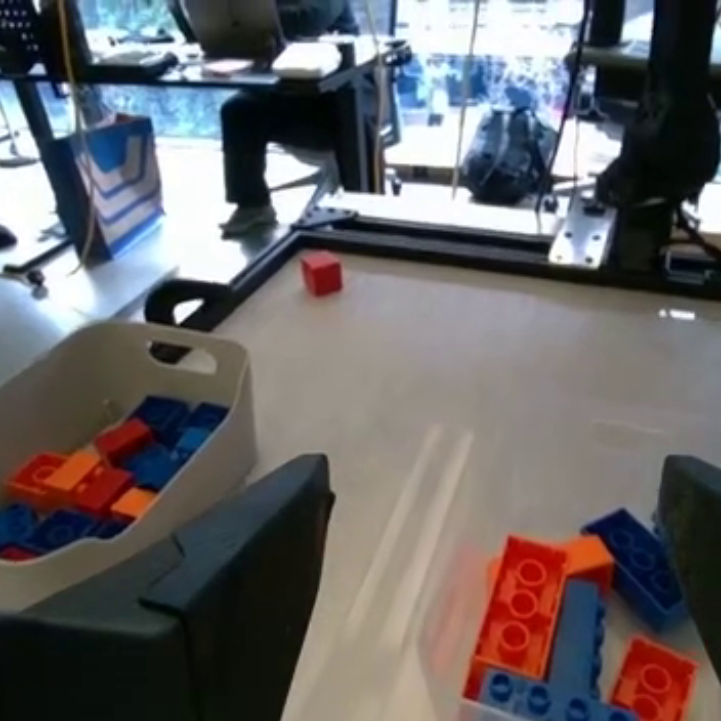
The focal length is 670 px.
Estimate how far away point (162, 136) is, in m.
3.63
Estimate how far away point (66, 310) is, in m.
2.42
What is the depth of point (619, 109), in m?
0.94
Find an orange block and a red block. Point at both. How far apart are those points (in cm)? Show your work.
Orange block: at (70, 474), depth: about 40.9 cm
Red block: at (125, 439), depth: about 43.2 cm
Gap across the image: about 3.1 cm
Depth gap = 43.2 - 40.9 = 2.3 cm
Straight-line distance = sqrt(gap across the image^2 + depth gap^2) = sqrt(3.1^2 + 2.3^2) = 3.9 cm
